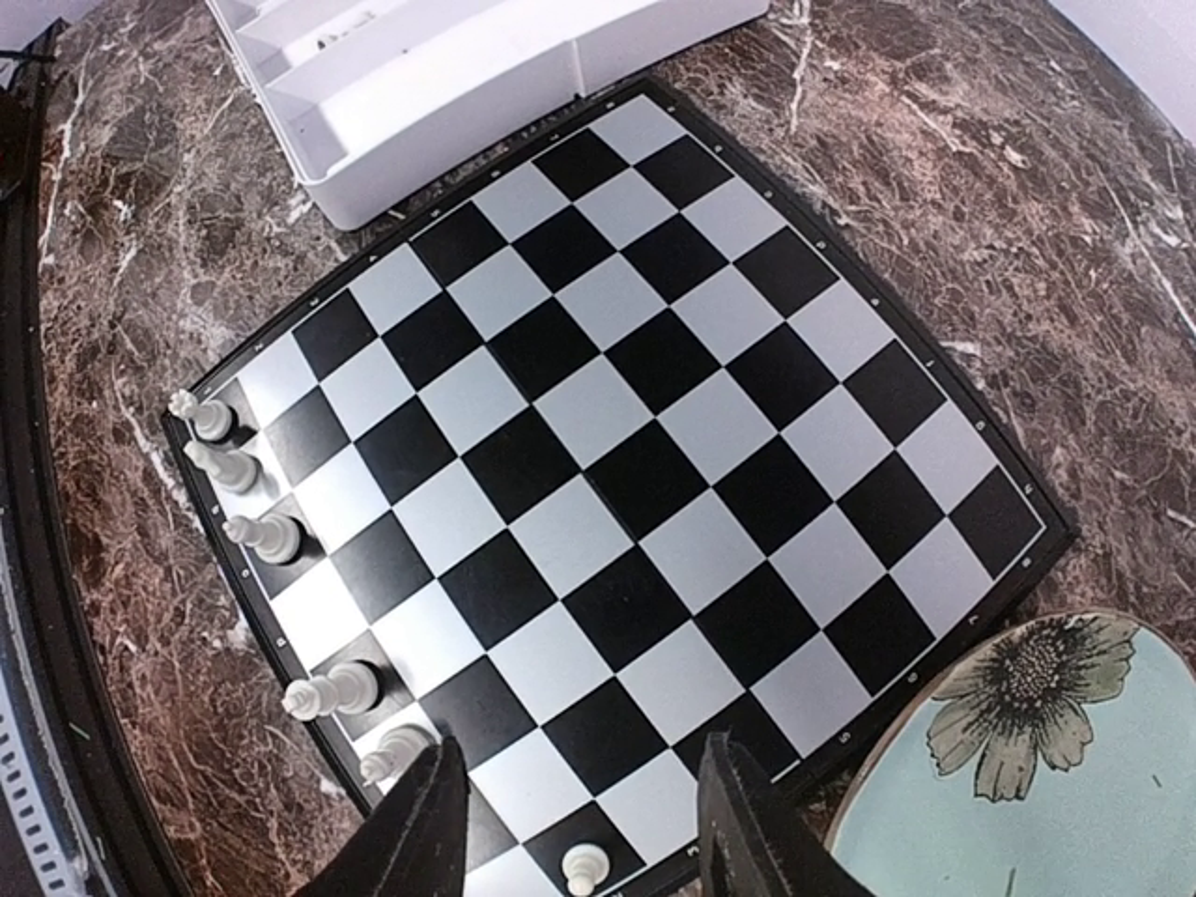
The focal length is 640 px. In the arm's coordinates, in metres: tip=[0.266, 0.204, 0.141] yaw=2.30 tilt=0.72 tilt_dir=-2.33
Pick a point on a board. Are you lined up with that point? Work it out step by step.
Board: pixel (638, 477)
Going straight down, the gripper lands at: (612, 695)
Gap right in the image ≈ 0.010 m
Gap up in the image ≈ 0.074 m
Image right, in the arm's axes = (cos(yaw), sin(yaw)) = (cos(2.30), sin(2.30)) = (-0.666, 0.746)
Image up, in the arm's axes = (-sin(yaw), cos(yaw)) = (-0.746, -0.666)
Move = gap right × image right + gap up × image up = 0.010 × (-0.666, 0.746) + 0.074 × (-0.746, -0.666) = (-0.062, -0.042) m
Target = tip + move = (0.266, 0.204) + (-0.062, -0.042) = (0.204, 0.162) m
Length of the move = √((-0.062)² + (-0.042)²) = 0.075 m
Lined up (within 0.02 m)? 0.075 ≥ 0.02, so no
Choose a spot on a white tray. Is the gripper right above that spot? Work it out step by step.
White tray: pixel (380, 94)
Going straight down, the gripper lands at: (612, 695)
Gap right in the image ≈ -0.119 m
Gap up in the image ≈ 0.293 m
Image right, in the arm's axes = (cos(yaw), sin(yaw)) = (cos(2.30), sin(2.30)) = (-0.666, 0.746)
Image up, in the arm's axes = (-sin(yaw), cos(yaw)) = (-0.746, -0.666)
Move = gap right × image right + gap up × image up = -0.119 × (-0.666, 0.746) + 0.293 × (-0.746, -0.666) = (-0.139, -0.284) m
Target = tip + move = (0.266, 0.204) + (-0.139, -0.284) = (0.127, -0.080) m
Length of the move = √((-0.139)² + (-0.284)²) = 0.316 m
Lined up (within 0.02 m)? 0.316 ≥ 0.02, so no
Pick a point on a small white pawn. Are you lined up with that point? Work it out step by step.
Small white pawn: pixel (210, 415)
Going straight down, the gripper lands at: (612, 695)
Gap right in the image ≈ -0.165 m
Gap up in the image ≈ 0.103 m
Image right, in the arm's axes = (cos(yaw), sin(yaw)) = (cos(2.30), sin(2.30)) = (-0.666, 0.746)
Image up, in the arm's axes = (-sin(yaw), cos(yaw)) = (-0.746, -0.666)
Move = gap right × image right + gap up × image up = -0.165 × (-0.666, 0.746) + 0.103 × (-0.746, -0.666) = (0.033, -0.192) m
Target = tip + move = (0.266, 0.204) + (0.033, -0.192) = (0.299, 0.012) m
Length of the move = √(0.033² + (-0.192)²) = 0.195 m
Lined up (within 0.02 m)? 0.195 ≥ 0.02, so no
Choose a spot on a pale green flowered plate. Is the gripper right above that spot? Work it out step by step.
Pale green flowered plate: pixel (1036, 776)
Going straight down, the gripper lands at: (612, 695)
Gap right in the image ≈ 0.166 m
Gap up in the image ≈ -0.050 m
Image right, in the arm's axes = (cos(yaw), sin(yaw)) = (cos(2.30), sin(2.30)) = (-0.666, 0.746)
Image up, in the arm's axes = (-sin(yaw), cos(yaw)) = (-0.746, -0.666)
Move = gap right × image right + gap up × image up = 0.166 × (-0.666, 0.746) + (-0.050) × (-0.746, -0.666) = (-0.073, 0.157) m
Target = tip + move = (0.266, 0.204) + (-0.073, 0.157) = (0.193, 0.361) m
Length of the move = √((-0.073)² + 0.157²) = 0.173 m
Lined up (within 0.02 m)? 0.173 ≥ 0.02, so no
